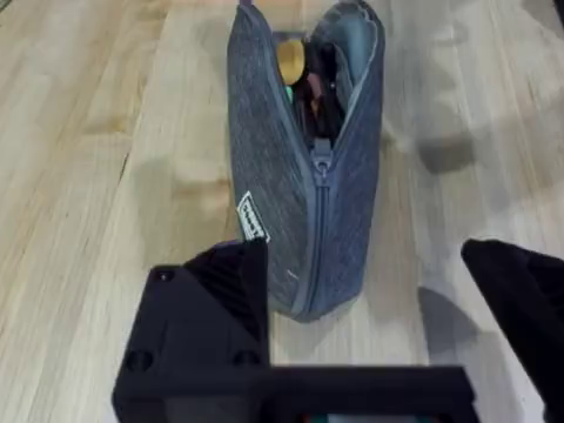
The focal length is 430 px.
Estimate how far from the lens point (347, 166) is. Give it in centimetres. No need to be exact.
approx. 24 centimetres
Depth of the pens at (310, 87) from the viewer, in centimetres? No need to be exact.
approx. 33 centimetres
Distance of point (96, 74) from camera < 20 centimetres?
no
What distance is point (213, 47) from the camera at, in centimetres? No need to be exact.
approx. 41 centimetres
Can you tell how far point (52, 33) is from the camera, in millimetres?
approx. 432 millimetres
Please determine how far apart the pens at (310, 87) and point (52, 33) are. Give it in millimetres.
approx. 289 millimetres
